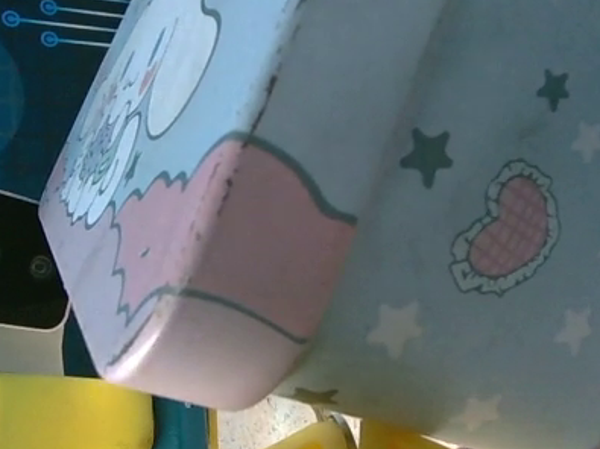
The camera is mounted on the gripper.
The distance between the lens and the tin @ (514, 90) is 7 cm.
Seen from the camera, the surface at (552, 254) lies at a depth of 8 cm.
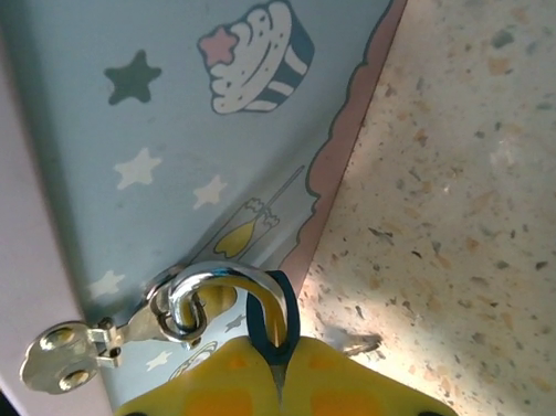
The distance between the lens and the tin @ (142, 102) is 6 cm.
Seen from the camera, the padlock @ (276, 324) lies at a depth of 9 cm.
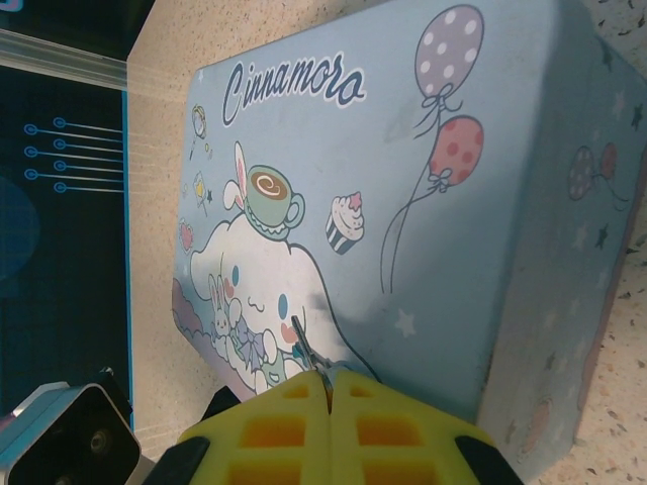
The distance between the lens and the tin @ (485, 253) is 7 cm.
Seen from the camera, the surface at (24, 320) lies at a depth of 61 cm.
